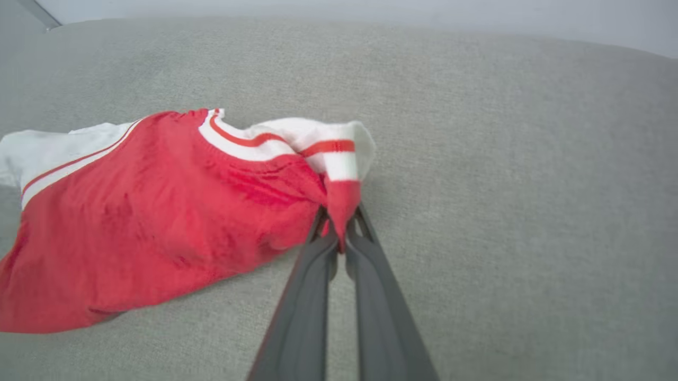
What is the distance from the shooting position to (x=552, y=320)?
0.17m

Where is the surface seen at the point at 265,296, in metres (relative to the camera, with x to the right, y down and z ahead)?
(-0.057, 0.085, 0.201)

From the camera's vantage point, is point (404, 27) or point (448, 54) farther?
point (404, 27)

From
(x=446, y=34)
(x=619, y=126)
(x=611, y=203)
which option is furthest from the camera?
(x=446, y=34)

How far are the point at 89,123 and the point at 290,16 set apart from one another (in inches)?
15.75

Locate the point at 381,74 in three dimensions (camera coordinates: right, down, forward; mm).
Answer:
(48, -123, 281)

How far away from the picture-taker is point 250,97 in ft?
0.94

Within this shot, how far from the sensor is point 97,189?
0.18 m

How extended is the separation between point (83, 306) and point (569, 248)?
1.239ft

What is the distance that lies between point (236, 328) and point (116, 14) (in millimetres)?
852

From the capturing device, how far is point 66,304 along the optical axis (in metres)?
0.19

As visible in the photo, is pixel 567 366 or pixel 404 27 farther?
pixel 404 27

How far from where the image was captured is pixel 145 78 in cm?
32.4

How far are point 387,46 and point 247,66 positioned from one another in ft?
0.56

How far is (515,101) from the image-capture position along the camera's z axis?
0.825ft

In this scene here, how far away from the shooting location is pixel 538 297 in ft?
0.59

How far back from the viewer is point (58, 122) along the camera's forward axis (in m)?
0.31

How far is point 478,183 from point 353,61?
191mm

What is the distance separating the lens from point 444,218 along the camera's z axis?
0.682ft

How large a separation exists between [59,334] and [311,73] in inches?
14.03

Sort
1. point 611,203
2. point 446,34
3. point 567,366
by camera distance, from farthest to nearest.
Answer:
1. point 446,34
2. point 611,203
3. point 567,366

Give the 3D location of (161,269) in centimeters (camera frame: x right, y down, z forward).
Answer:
(-13.0, 6.1, 18.5)

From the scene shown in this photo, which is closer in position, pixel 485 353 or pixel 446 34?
pixel 485 353
